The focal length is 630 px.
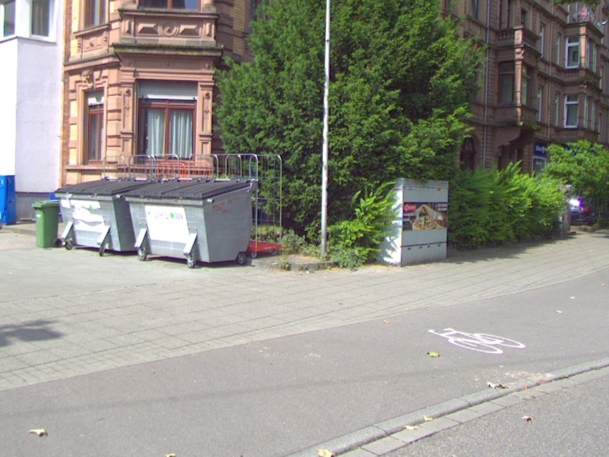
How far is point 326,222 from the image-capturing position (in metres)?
12.0

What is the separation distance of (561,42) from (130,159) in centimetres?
3602

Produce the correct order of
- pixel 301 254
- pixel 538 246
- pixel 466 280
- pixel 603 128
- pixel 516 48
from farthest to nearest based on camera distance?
1. pixel 603 128
2. pixel 516 48
3. pixel 538 246
4. pixel 301 254
5. pixel 466 280

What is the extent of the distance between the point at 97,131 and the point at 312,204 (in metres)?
8.31

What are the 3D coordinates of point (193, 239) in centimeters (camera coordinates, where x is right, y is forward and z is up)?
(-184, 1023, -18)

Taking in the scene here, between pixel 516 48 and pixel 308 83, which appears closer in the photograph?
pixel 308 83

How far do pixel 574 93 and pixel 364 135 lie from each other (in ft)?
126

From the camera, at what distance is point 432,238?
1278 cm

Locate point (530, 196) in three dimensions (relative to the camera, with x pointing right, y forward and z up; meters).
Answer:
(6.04, 18.00, 0.86)

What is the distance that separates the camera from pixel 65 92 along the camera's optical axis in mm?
17294

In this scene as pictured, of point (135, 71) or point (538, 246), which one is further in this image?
point (538, 246)

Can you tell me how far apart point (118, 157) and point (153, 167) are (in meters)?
0.93

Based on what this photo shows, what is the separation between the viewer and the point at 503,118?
108ft

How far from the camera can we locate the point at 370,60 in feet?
38.8

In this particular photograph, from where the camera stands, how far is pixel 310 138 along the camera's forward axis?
450 inches

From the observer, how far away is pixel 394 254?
11901 mm

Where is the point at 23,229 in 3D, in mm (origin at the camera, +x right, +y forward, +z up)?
(-7128, 15201, -48)

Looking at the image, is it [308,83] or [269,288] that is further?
[308,83]

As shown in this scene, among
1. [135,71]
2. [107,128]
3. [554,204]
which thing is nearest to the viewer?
[135,71]

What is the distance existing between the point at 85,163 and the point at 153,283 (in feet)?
33.3

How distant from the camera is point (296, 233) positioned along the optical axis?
484 inches

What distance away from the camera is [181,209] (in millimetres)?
10347

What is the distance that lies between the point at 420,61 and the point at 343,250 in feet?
12.3
